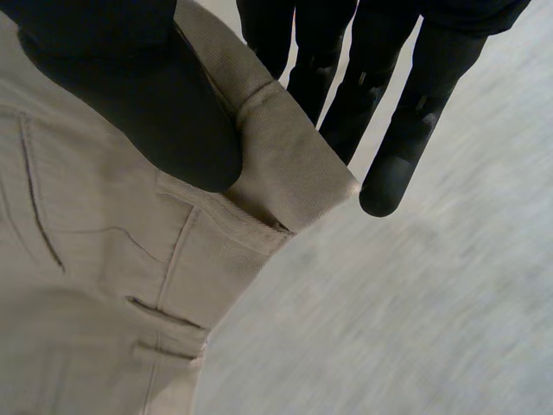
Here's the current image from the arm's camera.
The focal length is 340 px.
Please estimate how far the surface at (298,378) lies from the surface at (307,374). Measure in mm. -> Around 13 mm, point to point.
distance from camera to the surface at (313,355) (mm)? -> The surface at (313,355) sits about 462 mm away.
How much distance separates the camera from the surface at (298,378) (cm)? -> 46.0 cm.
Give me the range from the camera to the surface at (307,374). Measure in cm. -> It's 46.0 cm away.
